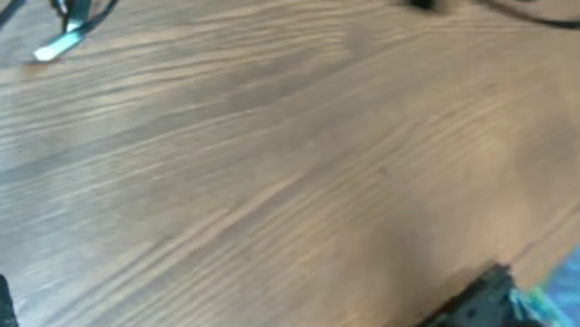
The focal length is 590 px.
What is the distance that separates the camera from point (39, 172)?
44.0 centimetres

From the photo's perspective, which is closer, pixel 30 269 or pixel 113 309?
pixel 30 269

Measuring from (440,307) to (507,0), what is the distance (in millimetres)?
403

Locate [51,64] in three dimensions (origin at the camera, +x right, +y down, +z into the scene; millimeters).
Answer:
(-178, -74, 444)

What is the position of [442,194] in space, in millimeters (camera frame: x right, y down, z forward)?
(174, 35, 678)

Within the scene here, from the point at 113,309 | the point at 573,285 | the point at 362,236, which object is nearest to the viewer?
the point at 113,309

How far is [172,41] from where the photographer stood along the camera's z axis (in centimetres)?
49.8

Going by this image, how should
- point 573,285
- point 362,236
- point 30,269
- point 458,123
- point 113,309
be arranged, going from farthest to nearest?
point 573,285, point 458,123, point 362,236, point 113,309, point 30,269

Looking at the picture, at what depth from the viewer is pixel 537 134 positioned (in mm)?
786

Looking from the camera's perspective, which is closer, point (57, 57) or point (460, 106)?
point (57, 57)

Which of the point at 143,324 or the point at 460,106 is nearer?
the point at 143,324

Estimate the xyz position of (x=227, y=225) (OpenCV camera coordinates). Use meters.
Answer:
(-0.054, 0.053, 0.525)

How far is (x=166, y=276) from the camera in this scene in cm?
49.5

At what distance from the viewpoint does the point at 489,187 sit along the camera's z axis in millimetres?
728

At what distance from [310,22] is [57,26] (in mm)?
240

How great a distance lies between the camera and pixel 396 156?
63.9 centimetres

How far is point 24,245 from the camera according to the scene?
0.43m

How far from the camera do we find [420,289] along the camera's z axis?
0.66m

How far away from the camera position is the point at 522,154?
76.6cm

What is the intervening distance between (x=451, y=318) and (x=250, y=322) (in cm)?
23.6

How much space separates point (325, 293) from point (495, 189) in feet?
0.92

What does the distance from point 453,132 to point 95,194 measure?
41.4cm

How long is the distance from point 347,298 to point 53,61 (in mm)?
349
